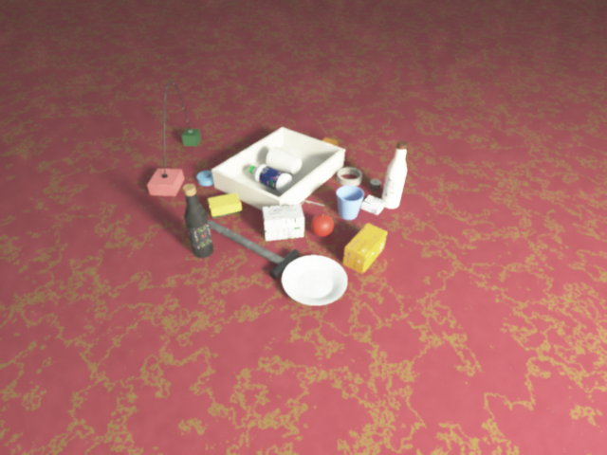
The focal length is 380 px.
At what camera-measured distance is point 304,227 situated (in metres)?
1.20

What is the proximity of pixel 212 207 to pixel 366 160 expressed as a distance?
654 millimetres

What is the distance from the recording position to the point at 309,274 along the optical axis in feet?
3.45

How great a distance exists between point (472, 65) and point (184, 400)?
250.1 centimetres

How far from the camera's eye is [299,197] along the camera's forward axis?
4.212ft

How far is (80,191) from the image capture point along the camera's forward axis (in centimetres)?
133.4

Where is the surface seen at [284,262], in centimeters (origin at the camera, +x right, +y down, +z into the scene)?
(-5.4, 9.7, 105.4)

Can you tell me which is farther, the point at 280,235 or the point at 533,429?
the point at 280,235

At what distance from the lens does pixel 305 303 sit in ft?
3.13

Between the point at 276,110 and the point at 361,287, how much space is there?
115.1 cm

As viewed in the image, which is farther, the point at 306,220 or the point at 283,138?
the point at 283,138

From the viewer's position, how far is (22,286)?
3.308 ft

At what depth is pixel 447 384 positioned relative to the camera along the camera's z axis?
82.3 centimetres

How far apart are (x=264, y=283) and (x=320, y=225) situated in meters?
0.25

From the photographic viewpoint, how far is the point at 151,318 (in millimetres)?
938

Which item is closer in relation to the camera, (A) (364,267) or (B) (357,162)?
(A) (364,267)

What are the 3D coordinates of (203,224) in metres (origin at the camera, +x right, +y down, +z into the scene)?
(-0.272, -0.009, 1.025)
